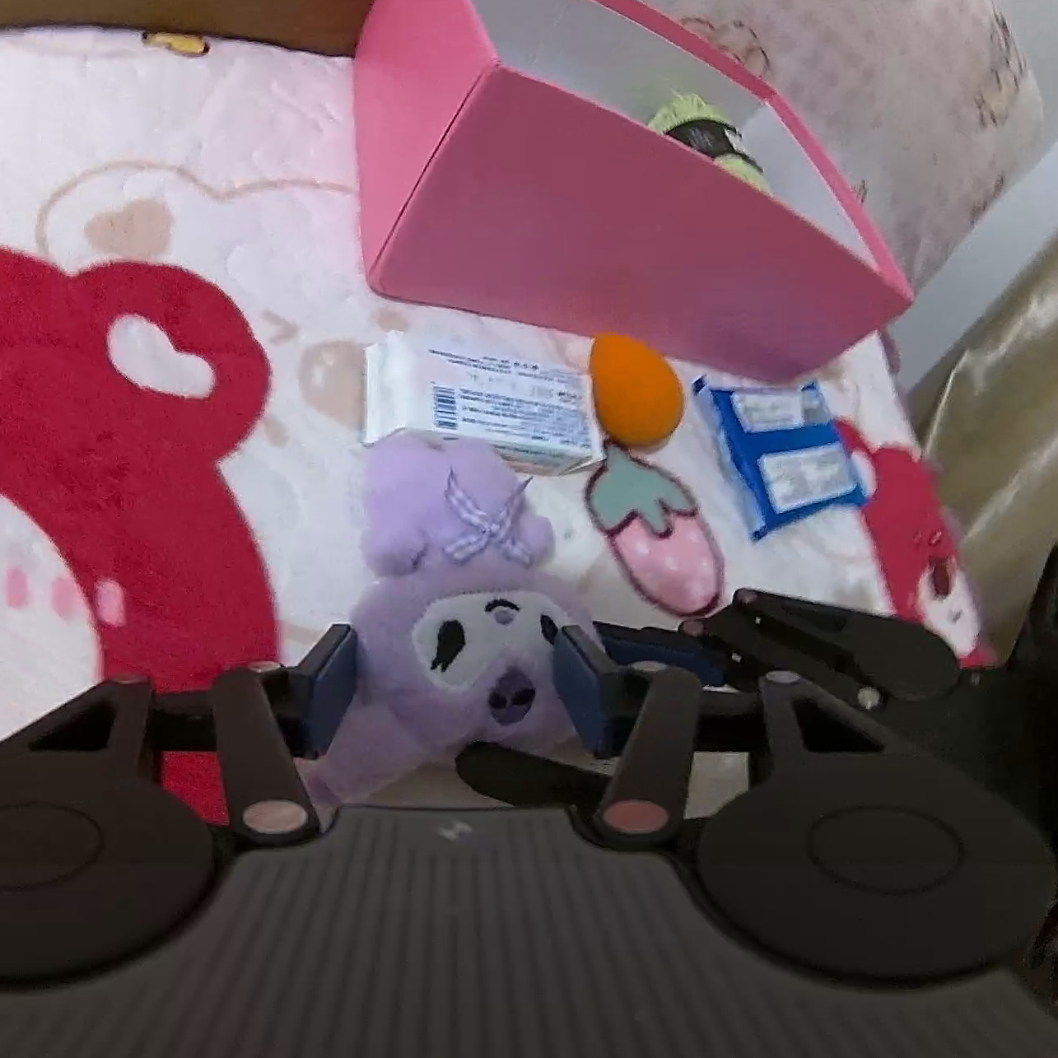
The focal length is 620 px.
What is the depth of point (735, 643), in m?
0.17
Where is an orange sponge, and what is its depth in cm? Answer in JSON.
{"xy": [635, 387], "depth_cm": 23.3}
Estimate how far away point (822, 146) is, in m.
0.38
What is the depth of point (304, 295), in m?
0.22
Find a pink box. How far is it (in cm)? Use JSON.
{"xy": [516, 182], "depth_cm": 18.1}
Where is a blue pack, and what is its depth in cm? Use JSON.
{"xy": [785, 458], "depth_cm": 28.9}
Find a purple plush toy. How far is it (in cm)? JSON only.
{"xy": [456, 636], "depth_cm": 14.7}
